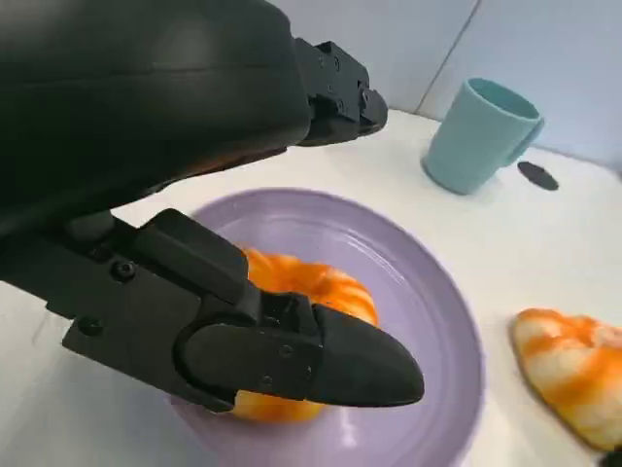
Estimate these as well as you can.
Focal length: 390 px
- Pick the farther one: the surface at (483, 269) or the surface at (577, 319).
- the surface at (483, 269)
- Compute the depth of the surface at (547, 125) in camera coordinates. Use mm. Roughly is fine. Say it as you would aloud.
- four hundred eighty-two millimetres
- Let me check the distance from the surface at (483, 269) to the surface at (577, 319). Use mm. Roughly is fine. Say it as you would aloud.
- seventy-four millimetres
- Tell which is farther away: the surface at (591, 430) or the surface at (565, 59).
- the surface at (565, 59)
